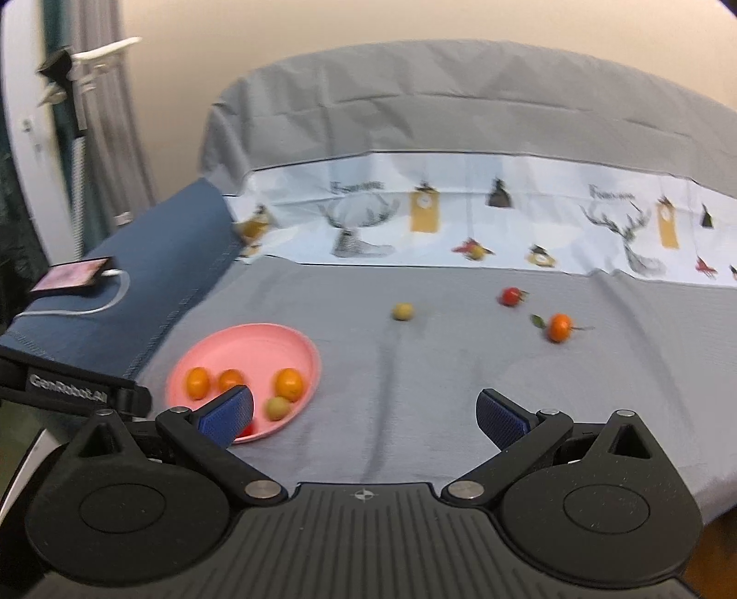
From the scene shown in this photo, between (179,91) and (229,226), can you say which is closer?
(229,226)

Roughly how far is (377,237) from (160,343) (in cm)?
46.8

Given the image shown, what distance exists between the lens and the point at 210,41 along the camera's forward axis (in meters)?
0.70

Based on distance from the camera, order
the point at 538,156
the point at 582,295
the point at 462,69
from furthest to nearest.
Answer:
1. the point at 538,156
2. the point at 462,69
3. the point at 582,295

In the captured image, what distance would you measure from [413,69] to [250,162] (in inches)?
16.68

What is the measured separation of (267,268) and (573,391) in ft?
1.84

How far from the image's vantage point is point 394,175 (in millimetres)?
706

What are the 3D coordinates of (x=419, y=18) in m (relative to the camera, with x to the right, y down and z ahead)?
(0.129, -0.704, 0.607)

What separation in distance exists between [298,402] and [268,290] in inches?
10.70

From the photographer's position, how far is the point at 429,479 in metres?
0.29

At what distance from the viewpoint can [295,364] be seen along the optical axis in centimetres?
42.9

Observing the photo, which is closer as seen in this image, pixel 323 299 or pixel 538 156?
pixel 323 299

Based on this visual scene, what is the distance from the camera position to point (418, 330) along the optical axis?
48.1cm

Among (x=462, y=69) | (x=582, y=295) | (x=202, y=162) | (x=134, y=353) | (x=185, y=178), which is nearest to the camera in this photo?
(x=134, y=353)

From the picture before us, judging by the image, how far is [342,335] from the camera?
491mm

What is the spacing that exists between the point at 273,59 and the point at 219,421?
0.96 metres

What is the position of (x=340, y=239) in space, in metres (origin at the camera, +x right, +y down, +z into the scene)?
(-0.054, -0.147, 0.718)

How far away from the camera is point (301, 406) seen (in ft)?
1.17

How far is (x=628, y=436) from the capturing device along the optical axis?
69 millimetres

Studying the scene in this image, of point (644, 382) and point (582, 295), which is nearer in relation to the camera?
point (644, 382)

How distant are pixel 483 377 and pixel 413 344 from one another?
0.350 ft

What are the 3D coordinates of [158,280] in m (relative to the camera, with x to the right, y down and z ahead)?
(-0.325, -0.045, 0.469)

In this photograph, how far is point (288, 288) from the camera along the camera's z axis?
598mm
